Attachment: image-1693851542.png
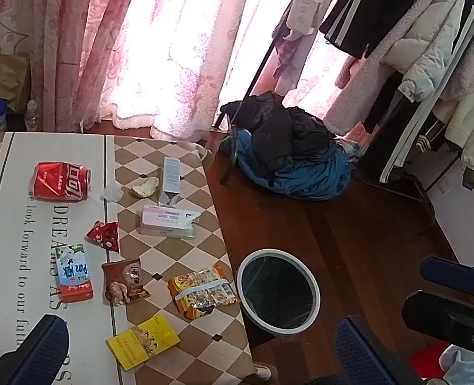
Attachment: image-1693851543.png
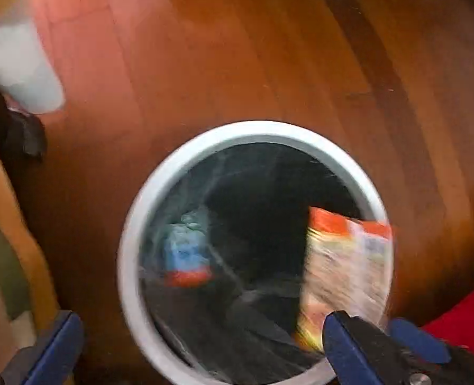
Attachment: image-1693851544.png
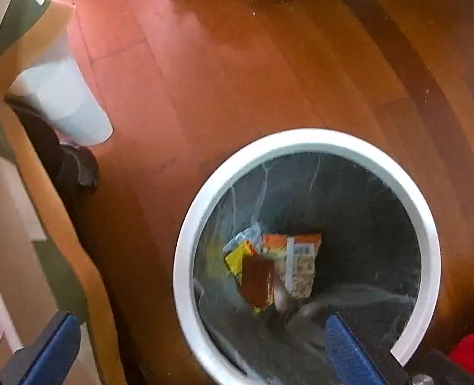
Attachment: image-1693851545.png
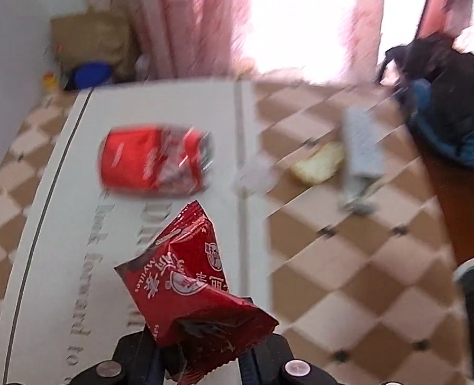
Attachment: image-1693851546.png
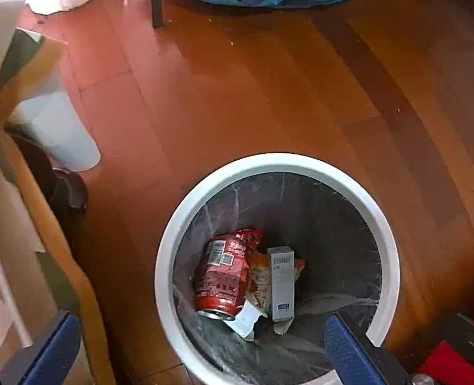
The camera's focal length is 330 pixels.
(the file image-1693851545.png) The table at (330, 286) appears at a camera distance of 28 cm.
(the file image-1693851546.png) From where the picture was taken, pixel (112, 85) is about 65 cm away.
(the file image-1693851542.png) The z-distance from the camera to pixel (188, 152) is 78 cm.
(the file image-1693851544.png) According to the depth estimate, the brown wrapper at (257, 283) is 46 cm from the camera.
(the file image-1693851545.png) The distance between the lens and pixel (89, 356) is 24 cm.
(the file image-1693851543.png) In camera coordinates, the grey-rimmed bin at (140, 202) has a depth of 24 cm.
